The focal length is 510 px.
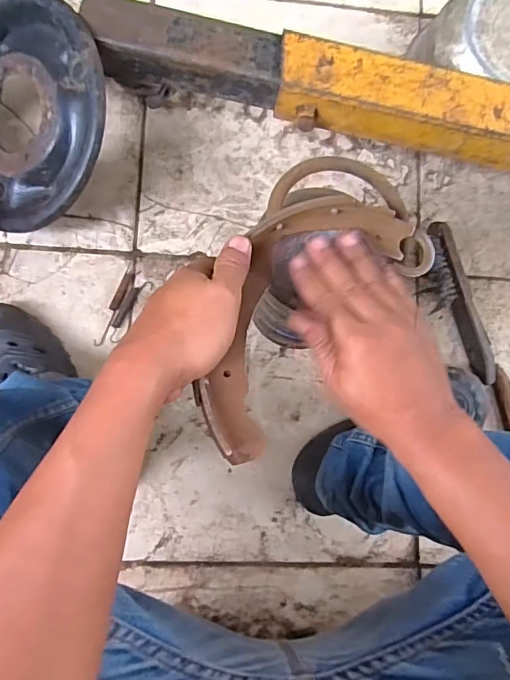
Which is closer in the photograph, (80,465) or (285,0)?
(80,465)

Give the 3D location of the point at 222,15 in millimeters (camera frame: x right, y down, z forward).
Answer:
(-47, -475, 732)

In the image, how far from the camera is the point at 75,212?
27.46 inches

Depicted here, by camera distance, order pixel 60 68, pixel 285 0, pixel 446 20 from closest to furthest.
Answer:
pixel 60 68 < pixel 446 20 < pixel 285 0

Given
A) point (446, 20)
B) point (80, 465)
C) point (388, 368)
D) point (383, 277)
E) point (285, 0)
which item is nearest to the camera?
point (80, 465)

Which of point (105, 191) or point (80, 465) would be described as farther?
point (105, 191)

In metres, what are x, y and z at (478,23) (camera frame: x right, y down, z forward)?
(0.283, -0.401, 0.633)

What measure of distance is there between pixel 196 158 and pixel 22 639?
0.623m

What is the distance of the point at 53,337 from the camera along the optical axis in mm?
657

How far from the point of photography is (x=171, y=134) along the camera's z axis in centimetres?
71.5

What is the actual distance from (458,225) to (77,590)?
68.9 cm

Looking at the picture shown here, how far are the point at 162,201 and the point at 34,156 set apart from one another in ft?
0.560

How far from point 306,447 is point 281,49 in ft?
1.599

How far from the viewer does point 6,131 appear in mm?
676

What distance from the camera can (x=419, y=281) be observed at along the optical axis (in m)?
0.732

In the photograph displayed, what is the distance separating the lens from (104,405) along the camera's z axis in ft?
0.906

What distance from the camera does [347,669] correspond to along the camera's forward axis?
0.341m

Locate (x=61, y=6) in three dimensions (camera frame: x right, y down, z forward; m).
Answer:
(-0.211, -0.365, 0.549)

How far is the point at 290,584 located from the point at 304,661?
12.96 inches

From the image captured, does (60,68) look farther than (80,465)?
Yes

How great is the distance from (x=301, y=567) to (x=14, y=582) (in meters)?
0.522

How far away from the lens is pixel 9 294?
0.685 m

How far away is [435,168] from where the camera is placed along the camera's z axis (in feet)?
2.457
